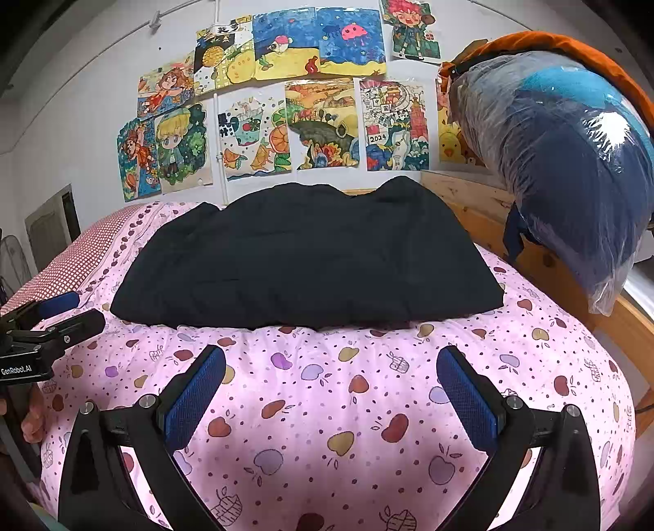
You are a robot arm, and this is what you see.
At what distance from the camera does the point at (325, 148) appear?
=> Maybe 83.8 centimeters.
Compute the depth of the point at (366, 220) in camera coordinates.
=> 30.5 centimeters from the camera.
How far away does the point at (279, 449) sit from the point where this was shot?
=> About 12.7 centimeters from the camera.
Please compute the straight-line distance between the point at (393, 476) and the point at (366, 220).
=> About 27.0 centimeters, straight-line.
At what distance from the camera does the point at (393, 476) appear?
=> Its depth is about 10.2 centimeters.
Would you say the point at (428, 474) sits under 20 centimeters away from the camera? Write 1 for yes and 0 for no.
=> 1
